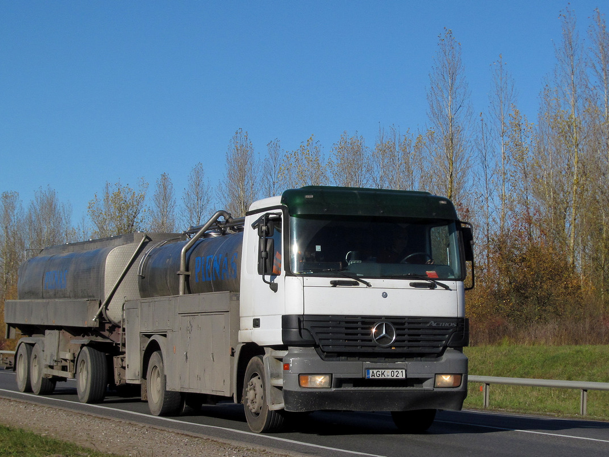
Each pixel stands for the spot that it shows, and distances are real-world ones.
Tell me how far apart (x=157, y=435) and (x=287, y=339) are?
6.85 feet

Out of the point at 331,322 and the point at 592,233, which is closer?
the point at 331,322

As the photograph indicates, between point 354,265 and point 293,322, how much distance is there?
107 cm

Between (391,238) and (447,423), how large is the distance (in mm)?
3971

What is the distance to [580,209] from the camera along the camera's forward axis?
42.2 m

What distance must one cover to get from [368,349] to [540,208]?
36051 millimetres

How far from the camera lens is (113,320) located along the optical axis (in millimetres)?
15271

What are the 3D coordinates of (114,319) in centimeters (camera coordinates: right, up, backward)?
(-373, -179, -1526)

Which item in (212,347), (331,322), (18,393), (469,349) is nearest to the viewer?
(331,322)

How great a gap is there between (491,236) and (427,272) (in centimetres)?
2694

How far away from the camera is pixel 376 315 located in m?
9.47

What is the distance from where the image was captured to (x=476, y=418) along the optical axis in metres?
13.5

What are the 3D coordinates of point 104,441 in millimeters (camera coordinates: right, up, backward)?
(-2396, -2556, -9333)

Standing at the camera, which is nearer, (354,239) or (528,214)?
(354,239)

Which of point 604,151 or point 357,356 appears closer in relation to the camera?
point 357,356

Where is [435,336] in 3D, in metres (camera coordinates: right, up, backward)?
(1.63, -1.35, -9.77)

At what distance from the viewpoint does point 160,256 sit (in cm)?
1421

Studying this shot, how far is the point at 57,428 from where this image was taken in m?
10.8

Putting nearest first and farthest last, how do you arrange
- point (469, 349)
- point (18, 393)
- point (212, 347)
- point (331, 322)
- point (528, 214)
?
point (331, 322), point (212, 347), point (18, 393), point (469, 349), point (528, 214)

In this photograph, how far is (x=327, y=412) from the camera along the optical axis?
14482 mm

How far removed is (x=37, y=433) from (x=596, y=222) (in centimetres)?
3725

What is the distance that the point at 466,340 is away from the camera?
395 inches

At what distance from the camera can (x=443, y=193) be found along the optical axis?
40021 millimetres
